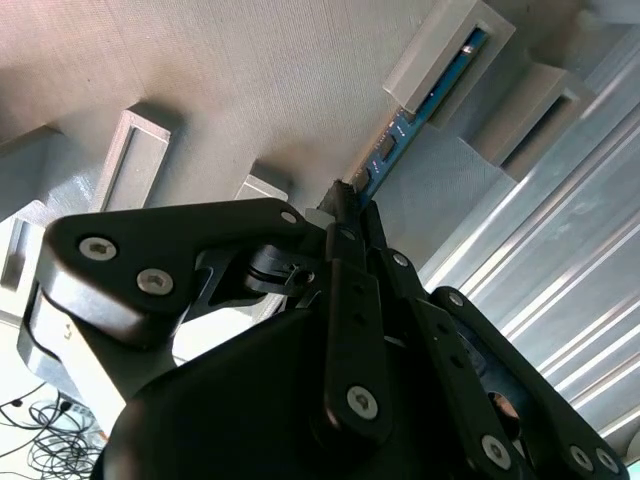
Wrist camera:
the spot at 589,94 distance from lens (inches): 4.8
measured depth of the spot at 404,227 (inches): 6.9
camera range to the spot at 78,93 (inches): 5.6
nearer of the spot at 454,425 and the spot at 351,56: spot at 454,425
